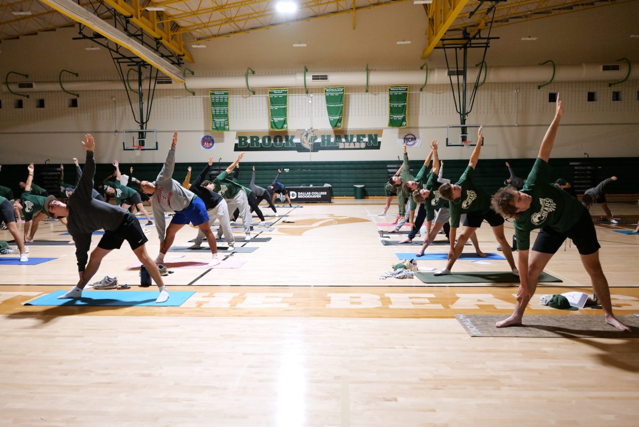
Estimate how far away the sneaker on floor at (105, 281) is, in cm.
564.8
